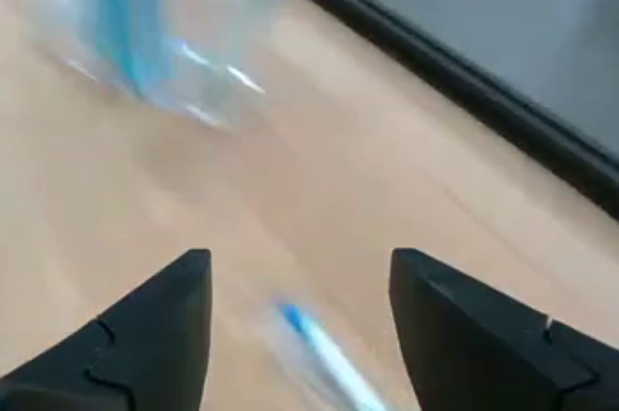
- Sideways adjustment for the small blue white-capped tube seen at 342,374? A rough figure will do.
- Right 3 cm
- What's the approach-axis offset to the small blue white-capped tube seen at 342,374 from the fingertips? A rough figure will do.
- 9 cm
